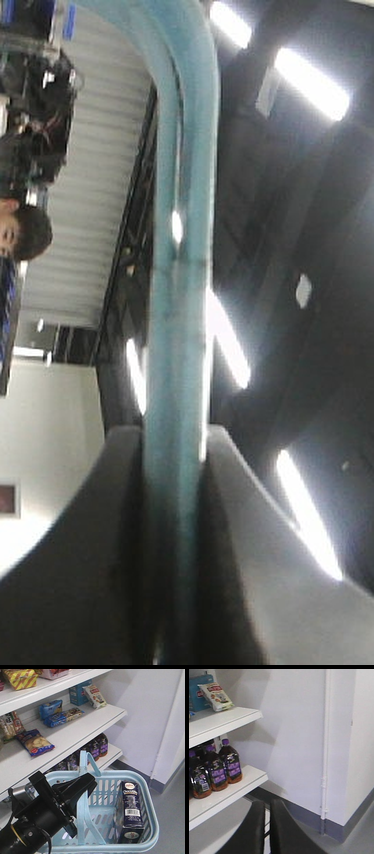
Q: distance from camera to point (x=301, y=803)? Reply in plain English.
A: The estimated depth of point (x=301, y=803) from the camera is 131.6 cm.
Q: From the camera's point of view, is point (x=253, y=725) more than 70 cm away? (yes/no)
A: yes
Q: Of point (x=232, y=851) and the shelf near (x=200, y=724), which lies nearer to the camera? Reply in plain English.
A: In the comparison between point (x=232, y=851) and the shelf near (x=200, y=724), the closer to the camera is point (x=232, y=851).
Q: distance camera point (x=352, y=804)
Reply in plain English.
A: In this image, the depth of point (x=352, y=804) is roughly 109.5 cm.
